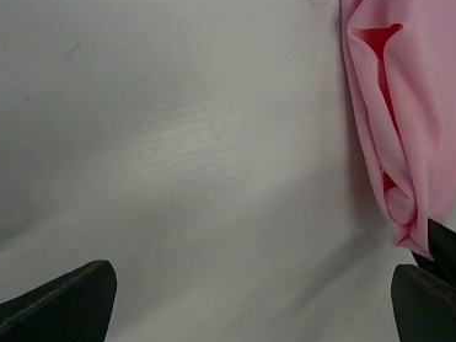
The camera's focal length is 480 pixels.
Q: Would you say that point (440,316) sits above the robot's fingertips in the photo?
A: no
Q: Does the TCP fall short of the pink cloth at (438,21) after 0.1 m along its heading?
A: yes
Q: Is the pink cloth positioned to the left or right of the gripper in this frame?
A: right
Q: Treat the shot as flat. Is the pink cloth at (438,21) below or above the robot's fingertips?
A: above
